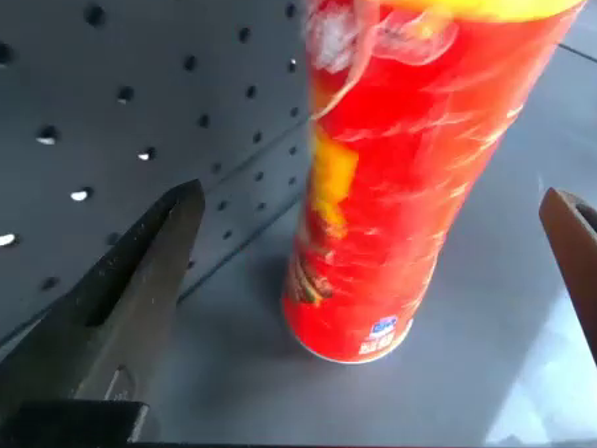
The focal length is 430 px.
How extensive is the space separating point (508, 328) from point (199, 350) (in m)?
0.16

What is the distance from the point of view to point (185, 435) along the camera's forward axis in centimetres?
18.7

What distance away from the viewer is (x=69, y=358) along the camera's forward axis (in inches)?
2.95

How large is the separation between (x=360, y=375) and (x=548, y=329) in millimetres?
109

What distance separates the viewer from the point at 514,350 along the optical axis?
0.22 meters

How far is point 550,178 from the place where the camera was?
0.31m

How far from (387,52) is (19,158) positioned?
0.337 ft

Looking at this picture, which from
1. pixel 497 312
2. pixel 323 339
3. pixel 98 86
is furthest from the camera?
pixel 497 312

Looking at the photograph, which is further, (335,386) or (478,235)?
(478,235)

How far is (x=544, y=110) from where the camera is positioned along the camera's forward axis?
1.181ft

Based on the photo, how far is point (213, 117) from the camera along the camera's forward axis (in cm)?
17.0

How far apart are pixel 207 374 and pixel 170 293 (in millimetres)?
109

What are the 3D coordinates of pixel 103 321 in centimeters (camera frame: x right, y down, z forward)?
(-3.7, 1.8, 8.6)

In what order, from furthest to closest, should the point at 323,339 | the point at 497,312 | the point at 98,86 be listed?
1. the point at 497,312
2. the point at 323,339
3. the point at 98,86

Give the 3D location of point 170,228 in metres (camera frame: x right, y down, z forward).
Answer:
(-0.030, 0.001, 0.105)

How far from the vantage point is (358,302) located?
0.498 ft

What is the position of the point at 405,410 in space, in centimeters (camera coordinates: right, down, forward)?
(4.9, 8.5, 19.6)

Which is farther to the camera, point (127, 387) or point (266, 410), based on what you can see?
point (266, 410)

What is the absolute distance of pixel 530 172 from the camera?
0.31 meters

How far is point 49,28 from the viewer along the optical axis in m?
0.11

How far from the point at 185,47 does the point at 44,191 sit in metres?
0.06

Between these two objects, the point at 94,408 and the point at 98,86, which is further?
the point at 98,86
